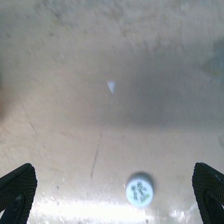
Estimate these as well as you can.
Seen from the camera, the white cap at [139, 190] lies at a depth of 19.2 centimetres.
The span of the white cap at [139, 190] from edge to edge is 2.9 centimetres.
